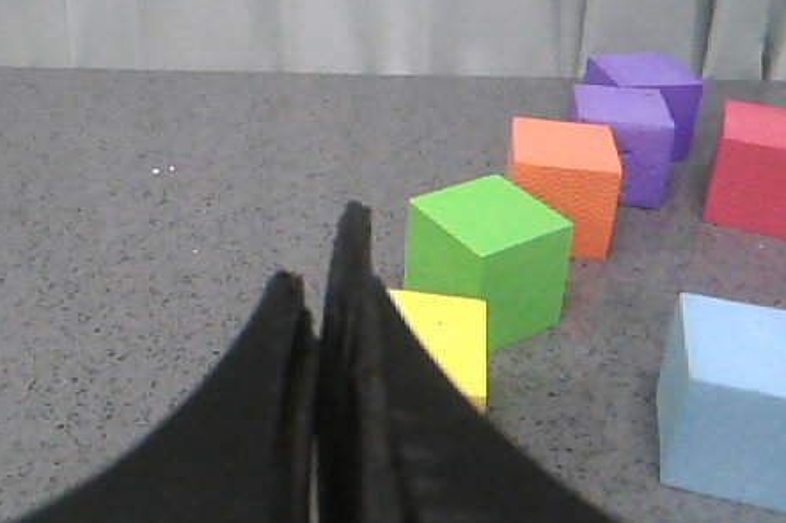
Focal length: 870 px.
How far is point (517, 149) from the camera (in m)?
0.510
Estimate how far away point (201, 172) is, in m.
0.604
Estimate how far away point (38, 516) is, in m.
0.062
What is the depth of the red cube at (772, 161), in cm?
57.1
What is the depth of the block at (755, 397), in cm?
36.6
